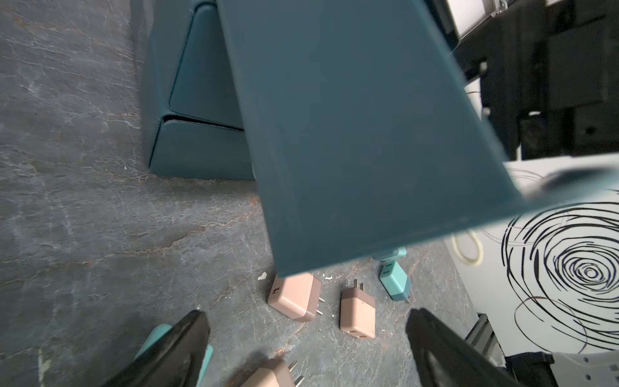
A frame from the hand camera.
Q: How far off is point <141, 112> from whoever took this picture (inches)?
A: 8.1 in.
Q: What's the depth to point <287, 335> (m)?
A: Maybe 0.216 m.
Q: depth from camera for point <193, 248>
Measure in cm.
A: Roughly 19.3 cm from the viewpoint.
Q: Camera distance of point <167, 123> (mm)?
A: Around 150 mm.
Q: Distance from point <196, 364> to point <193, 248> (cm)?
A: roughly 12.3 cm
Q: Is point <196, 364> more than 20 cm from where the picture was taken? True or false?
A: False
